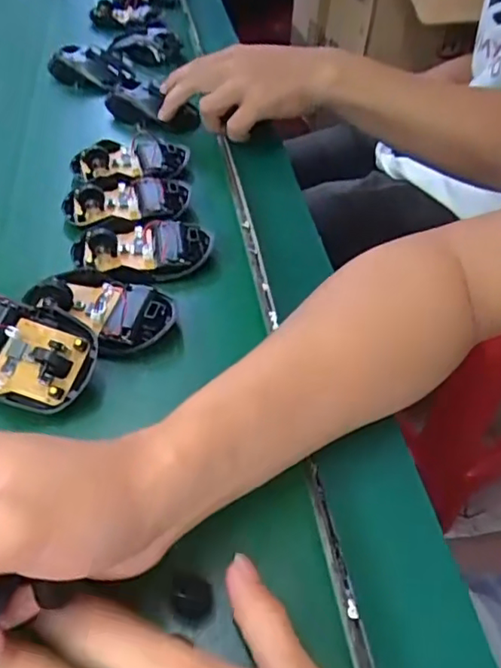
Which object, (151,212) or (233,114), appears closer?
(151,212)

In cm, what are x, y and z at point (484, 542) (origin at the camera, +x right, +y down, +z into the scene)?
(43.3, 38.6, 109.1)

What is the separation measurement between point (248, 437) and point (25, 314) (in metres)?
0.168

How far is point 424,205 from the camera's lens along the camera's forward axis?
784 millimetres

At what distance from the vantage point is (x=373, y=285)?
32.5cm

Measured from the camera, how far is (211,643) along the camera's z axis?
0.253 m

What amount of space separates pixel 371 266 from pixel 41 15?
0.890 m

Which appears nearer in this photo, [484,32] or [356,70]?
[356,70]

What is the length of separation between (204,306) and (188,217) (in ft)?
0.309

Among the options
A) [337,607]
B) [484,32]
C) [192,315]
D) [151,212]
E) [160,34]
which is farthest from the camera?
[484,32]

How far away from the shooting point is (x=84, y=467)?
0.223 meters

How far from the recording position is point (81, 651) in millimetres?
216

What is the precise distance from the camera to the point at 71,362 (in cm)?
33.1

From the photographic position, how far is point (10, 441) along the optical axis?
22.0 centimetres

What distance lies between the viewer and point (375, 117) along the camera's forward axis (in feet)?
1.654

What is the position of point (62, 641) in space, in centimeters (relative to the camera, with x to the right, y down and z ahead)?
(-7.0, 11.4, 22.0)

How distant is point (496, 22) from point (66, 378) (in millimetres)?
728

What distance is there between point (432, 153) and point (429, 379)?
0.922ft

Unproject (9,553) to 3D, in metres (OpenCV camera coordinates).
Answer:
(-0.076, 0.069, 0.188)

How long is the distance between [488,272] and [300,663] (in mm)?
212

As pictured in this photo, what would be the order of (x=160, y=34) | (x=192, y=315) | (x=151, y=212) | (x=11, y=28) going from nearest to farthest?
(x=192, y=315), (x=151, y=212), (x=160, y=34), (x=11, y=28)

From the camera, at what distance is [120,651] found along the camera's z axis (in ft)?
0.697

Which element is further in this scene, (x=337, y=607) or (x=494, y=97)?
(x=494, y=97)
